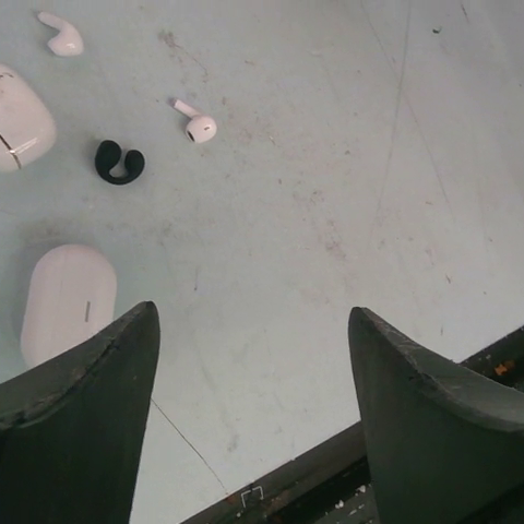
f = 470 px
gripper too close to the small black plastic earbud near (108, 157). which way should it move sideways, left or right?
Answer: Right
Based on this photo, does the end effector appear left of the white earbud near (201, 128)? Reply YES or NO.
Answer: NO
